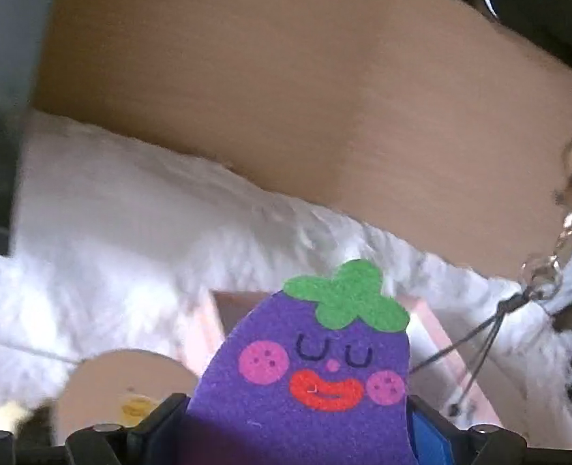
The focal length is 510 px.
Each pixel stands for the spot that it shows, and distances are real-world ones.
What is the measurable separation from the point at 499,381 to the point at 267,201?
0.308m

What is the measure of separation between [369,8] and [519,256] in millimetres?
296

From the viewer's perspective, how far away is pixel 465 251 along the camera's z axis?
1.572 ft

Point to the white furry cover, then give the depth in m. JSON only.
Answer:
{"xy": [129, 213], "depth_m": 0.362}

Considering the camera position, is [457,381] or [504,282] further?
[504,282]

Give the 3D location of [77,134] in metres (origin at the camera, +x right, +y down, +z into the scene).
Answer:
(-0.159, -0.078, 0.361)

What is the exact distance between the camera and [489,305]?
1.662 ft

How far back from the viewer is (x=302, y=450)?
10.9cm

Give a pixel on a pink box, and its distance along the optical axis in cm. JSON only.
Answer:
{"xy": [442, 356], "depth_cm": 40.0}

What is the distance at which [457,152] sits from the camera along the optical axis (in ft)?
1.360

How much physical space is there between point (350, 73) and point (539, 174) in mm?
203

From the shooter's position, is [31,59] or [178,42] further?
[178,42]

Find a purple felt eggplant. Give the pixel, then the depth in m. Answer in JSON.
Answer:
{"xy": [306, 411], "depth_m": 0.115}

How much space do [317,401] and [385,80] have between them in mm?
312

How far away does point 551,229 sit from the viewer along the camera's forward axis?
463 millimetres

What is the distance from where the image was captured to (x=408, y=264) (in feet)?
1.541

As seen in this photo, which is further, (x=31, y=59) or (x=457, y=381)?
(x=457, y=381)

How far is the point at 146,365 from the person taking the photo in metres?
0.229

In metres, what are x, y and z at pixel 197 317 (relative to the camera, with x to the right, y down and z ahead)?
(-0.067, 0.063, 0.375)

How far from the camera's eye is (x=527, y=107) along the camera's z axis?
15.22 inches
